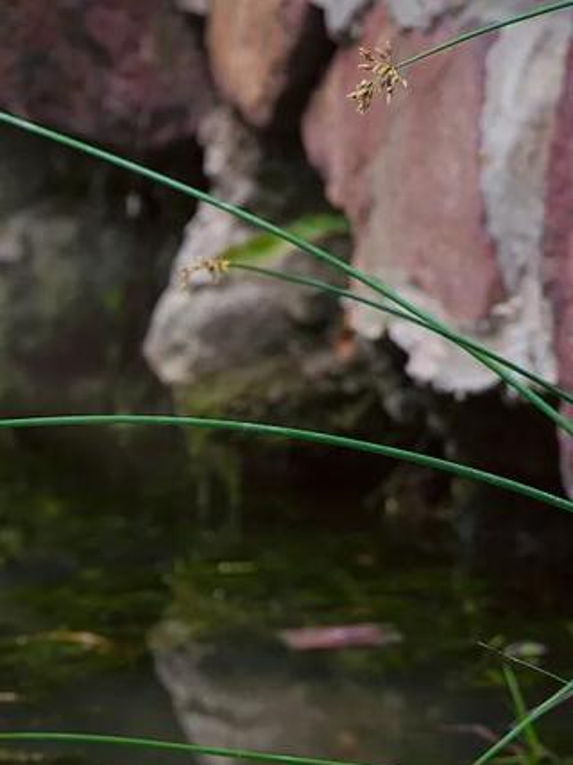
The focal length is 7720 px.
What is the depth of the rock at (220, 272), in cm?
808.8
